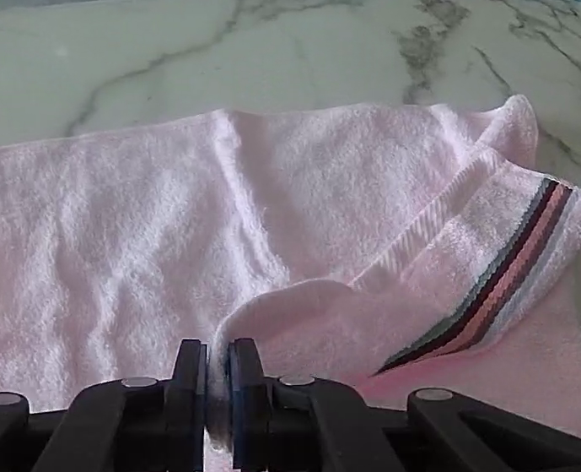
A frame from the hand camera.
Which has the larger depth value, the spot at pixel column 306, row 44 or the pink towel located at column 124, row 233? That's the spot at pixel column 306, row 44.
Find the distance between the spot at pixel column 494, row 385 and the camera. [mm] The spot at pixel column 494, row 385 sits about 296 millimeters away.
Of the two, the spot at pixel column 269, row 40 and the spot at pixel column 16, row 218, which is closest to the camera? The spot at pixel column 16, row 218 is closer.
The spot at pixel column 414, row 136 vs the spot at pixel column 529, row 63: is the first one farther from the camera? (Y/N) N
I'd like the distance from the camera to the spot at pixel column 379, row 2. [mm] 522 millimeters or so.
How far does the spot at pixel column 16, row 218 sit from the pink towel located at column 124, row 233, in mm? Around 60 millimeters.
